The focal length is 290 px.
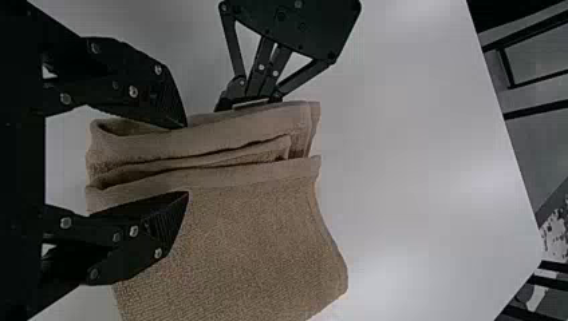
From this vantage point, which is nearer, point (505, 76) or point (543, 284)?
point (543, 284)

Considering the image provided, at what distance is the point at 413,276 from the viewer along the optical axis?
0.38 m

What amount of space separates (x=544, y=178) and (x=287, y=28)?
299.4 cm

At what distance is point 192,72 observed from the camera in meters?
0.27

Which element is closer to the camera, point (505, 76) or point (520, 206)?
point (520, 206)

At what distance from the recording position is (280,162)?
0.28m

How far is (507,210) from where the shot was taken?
496mm

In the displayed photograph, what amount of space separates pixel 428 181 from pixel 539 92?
111.77 inches

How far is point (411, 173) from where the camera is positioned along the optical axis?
398mm

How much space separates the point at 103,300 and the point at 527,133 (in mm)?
2909

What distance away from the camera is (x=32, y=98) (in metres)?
0.10

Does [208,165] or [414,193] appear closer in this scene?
[208,165]

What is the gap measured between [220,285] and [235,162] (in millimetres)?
106

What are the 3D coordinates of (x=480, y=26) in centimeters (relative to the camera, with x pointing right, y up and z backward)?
(104.3, 72.6, -156.6)

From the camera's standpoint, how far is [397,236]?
0.37 meters

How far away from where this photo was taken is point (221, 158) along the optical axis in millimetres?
246

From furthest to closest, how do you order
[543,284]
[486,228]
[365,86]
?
[543,284] > [486,228] > [365,86]

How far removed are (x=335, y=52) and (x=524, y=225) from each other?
53.7 centimetres

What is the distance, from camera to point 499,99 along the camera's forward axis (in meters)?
2.11

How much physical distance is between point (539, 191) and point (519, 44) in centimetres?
118.7

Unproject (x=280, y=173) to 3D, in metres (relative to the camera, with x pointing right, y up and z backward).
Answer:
(-0.007, -0.013, -0.280)

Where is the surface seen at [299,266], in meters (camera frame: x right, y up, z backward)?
(0.011, -0.105, -0.284)

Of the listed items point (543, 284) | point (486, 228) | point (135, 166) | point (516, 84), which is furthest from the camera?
point (516, 84)
